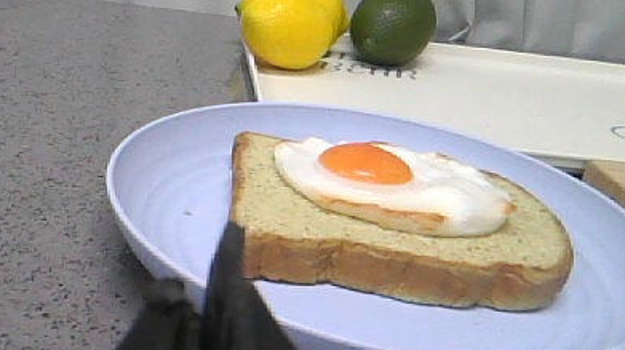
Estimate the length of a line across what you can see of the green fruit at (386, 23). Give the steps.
Actual size ~ 6.8 cm
Edge pixels: (350, 23), (435, 23)
Apparent size = 435 - 350 = 85 px
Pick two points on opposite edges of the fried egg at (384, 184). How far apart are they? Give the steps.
Actual size ~ 9.9 cm
Edge pixels: (275, 164), (512, 209)
Apparent size = sqrt((512 - 275)**2 + (209 - 164)**2) = 241 px
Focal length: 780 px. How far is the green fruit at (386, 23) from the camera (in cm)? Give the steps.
Distance from the camera = focal length * actual size / apparent size = 780 * 6.8 / 85 = 62.4 cm
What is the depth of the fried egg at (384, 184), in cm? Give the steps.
Distance from the camera = focal length * actual size / apparent size = 780 * 9.9 / 241 = 32.0 cm
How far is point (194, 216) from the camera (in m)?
0.343
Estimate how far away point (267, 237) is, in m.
0.294
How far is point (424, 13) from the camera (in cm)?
62.8
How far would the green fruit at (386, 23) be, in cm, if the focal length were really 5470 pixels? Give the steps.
Distance from the camera = focal length * actual size / apparent size = 5470 * 6.8 / 85 = 437.6 cm
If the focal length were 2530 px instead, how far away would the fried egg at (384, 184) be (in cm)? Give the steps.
Distance from the camera = focal length * actual size / apparent size = 2530 * 9.9 / 241 = 103.9 cm
